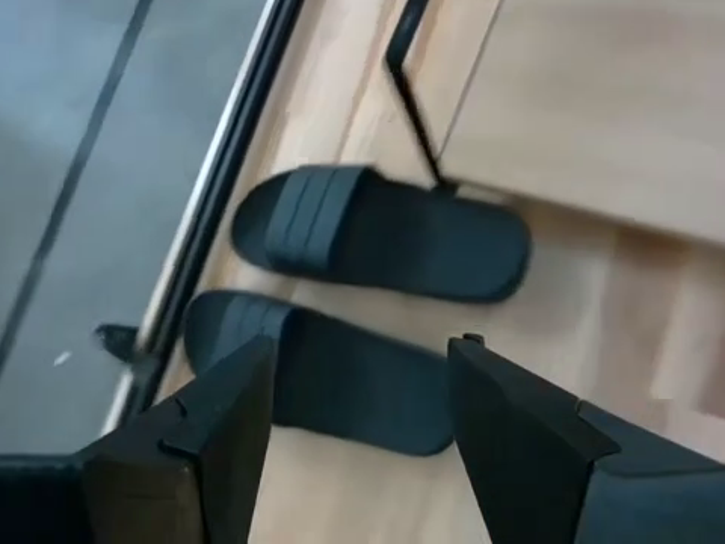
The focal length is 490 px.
- camera-to-pixel [351, 106] distance (m): 0.443
- distance from camera to pixel [142, 95] (m): 1.764
- pixel [364, 95] distance from pixel [142, 95] (m): 1.636
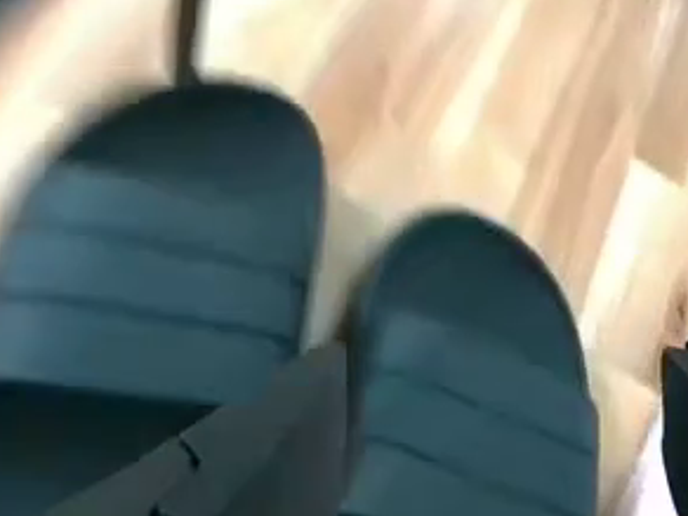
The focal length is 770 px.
- camera-to-pixel [196, 335] distance (m): 0.204
- distance from camera to pixel [111, 213] (m): 0.219
- pixel [196, 335] distance from pixel [170, 293] (m): 0.014
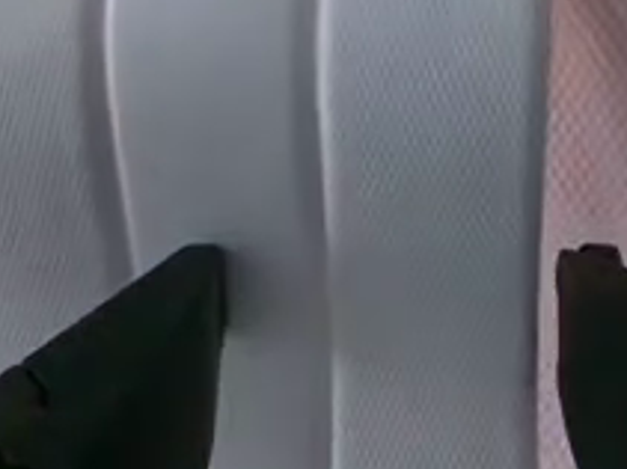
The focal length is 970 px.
- camera-to-pixel [295, 458] distance (m): 0.120
- distance from camera to pixel [361, 434] (m): 0.117
- pixel [295, 458] distance from pixel [4, 396] (m): 0.055
